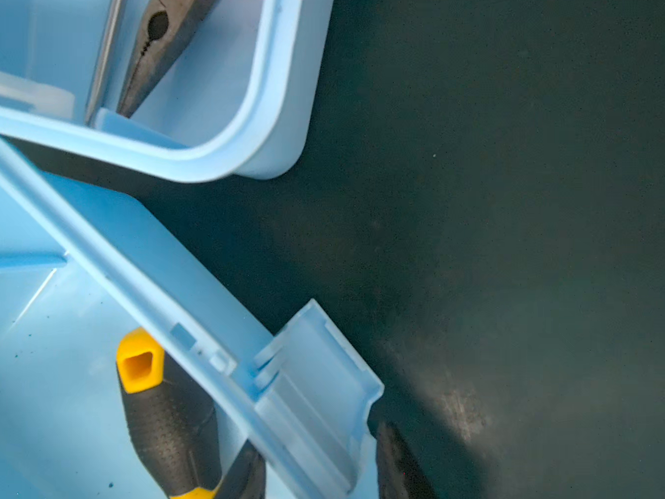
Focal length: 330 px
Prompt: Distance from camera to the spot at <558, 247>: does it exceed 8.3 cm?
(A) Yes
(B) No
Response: A

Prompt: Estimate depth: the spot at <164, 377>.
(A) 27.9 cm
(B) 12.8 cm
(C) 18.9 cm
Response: B

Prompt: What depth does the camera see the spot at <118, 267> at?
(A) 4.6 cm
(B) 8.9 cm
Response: B

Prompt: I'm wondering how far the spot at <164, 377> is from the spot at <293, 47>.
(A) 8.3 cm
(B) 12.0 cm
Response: B

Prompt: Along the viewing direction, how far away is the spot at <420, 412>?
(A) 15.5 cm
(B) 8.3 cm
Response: A

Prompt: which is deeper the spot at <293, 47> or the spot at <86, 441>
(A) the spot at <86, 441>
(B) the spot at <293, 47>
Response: A

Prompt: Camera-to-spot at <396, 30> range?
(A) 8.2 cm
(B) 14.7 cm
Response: B

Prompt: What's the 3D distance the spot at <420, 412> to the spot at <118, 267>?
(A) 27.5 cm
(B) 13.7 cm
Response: B

